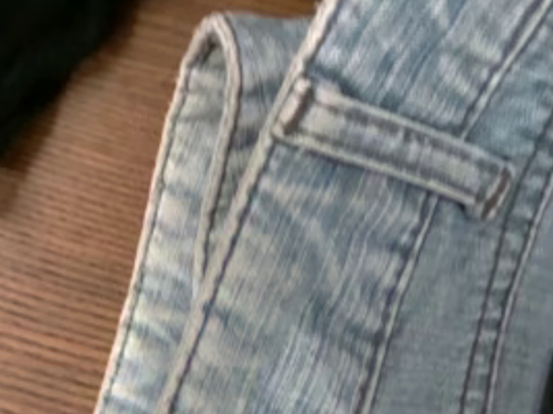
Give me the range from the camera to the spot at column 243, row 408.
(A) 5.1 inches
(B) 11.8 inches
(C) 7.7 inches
A
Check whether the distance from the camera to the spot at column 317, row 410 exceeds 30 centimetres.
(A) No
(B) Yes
A
